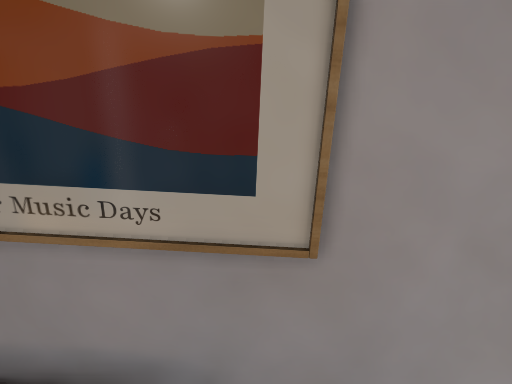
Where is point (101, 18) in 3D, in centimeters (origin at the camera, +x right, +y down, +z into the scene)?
(-19.8, -22.2, 38.4)

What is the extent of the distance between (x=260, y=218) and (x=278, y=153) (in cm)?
10.5

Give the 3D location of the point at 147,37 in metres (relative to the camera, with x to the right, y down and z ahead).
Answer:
(-0.141, -0.200, 0.390)

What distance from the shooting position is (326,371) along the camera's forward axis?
23.27 inches

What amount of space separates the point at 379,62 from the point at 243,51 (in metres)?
0.186

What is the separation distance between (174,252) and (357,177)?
32.7 cm

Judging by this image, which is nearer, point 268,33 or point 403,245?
point 268,33

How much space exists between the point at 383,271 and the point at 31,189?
58.4 cm

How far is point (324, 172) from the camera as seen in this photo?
43.1cm

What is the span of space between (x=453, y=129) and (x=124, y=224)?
0.517 meters

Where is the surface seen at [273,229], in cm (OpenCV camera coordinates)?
(2.7, 5.9, 47.1)

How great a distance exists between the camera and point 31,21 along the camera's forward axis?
388 mm

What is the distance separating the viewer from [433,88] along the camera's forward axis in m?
0.419

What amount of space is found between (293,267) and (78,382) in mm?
518

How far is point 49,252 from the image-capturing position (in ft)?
1.723

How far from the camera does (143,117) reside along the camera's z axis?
0.422 metres

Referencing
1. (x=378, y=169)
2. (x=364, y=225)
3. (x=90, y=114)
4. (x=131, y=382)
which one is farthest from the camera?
(x=131, y=382)

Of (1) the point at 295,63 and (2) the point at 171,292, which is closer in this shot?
(1) the point at 295,63

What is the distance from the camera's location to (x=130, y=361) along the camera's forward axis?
0.600 m

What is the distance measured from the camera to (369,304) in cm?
53.7

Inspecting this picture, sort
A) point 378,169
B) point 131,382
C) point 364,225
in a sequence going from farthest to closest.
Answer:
point 131,382 → point 364,225 → point 378,169

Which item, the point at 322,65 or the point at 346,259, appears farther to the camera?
the point at 346,259

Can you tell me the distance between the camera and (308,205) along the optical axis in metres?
0.456
